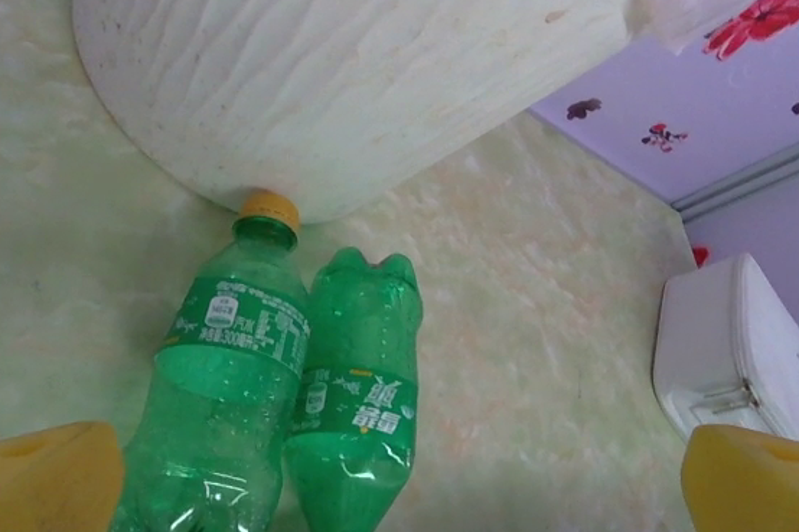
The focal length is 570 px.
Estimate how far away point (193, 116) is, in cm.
26.1
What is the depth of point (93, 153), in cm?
27.5
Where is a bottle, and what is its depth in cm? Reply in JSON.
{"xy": [202, 456], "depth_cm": 20.1}
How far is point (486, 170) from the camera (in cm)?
51.4
